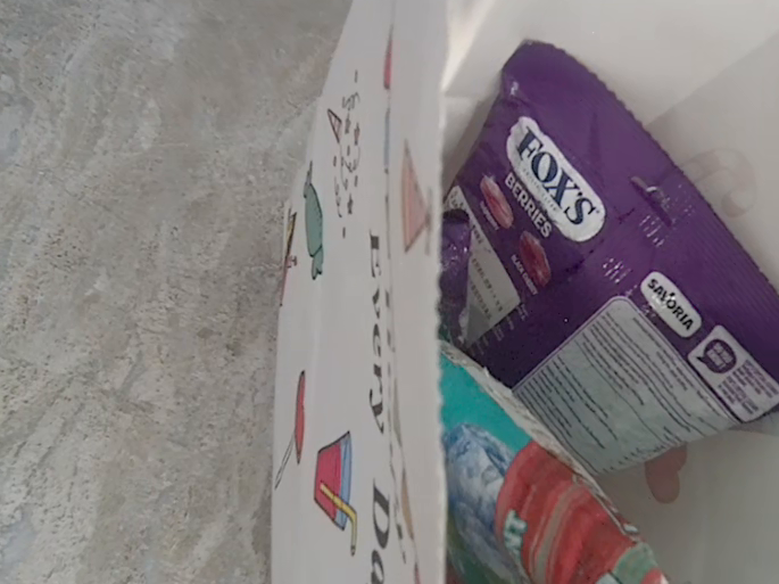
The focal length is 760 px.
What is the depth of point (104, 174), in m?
0.324
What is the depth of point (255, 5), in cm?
36.6
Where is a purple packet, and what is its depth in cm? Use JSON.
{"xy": [636, 330], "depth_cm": 21.4}
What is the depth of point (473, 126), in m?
0.217
